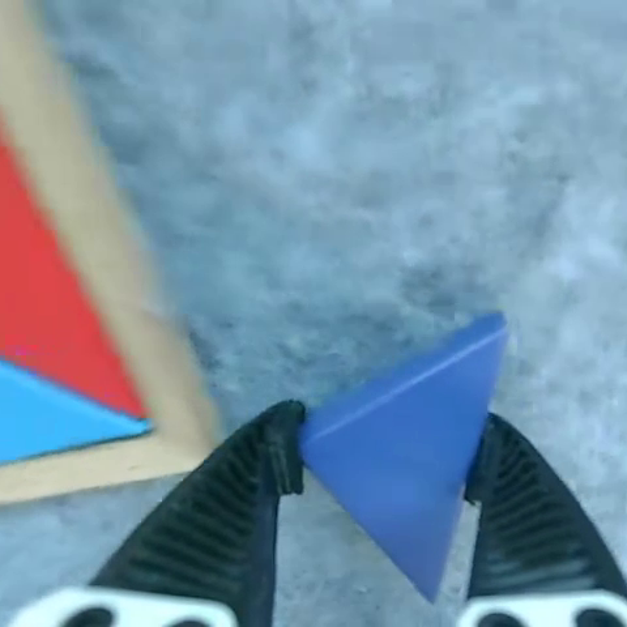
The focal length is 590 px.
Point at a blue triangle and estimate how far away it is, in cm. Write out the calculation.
Pixel: (392, 444)
Edges: (311, 413), (472, 458)
Size in pixels = √((472 − 311)² + (458 − 413)²) = 167 px
True size ≈ 3.3 cm
Distance from the camera = focal length × true size ÷ size in pixels = 590 × 3.3 ÷ 167 = 11.7 cm
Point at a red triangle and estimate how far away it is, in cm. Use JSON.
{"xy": [21, 307], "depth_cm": 10.5}
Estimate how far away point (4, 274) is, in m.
0.103
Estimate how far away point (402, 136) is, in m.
0.100
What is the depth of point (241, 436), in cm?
10.8
